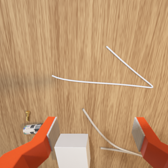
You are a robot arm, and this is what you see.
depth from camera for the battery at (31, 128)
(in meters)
about 0.304 meters
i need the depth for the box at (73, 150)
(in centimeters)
about 27.3 centimeters
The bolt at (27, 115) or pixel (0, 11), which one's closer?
pixel (0, 11)
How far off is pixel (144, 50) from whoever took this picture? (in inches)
about 8.4 inches
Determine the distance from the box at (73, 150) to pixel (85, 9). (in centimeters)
about 33.6 centimeters
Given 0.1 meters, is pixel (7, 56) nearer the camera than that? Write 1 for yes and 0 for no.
0
